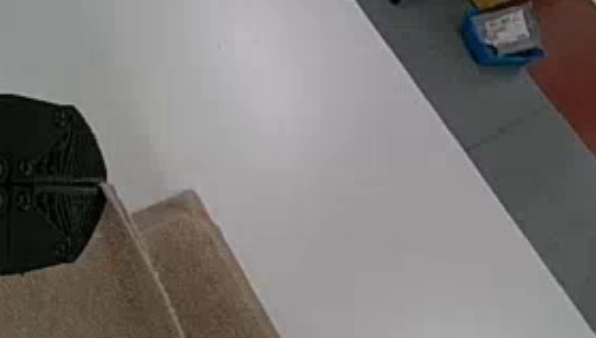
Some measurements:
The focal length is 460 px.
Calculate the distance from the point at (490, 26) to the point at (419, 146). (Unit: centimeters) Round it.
166cm
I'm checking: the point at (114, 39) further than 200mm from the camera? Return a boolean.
True
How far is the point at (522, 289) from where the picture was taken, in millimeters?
I'd say 413mm.
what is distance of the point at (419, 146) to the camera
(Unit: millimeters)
Roughly 442mm.
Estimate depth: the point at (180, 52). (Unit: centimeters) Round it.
That's 39cm.
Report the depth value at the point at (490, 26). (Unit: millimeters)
About 1883mm.
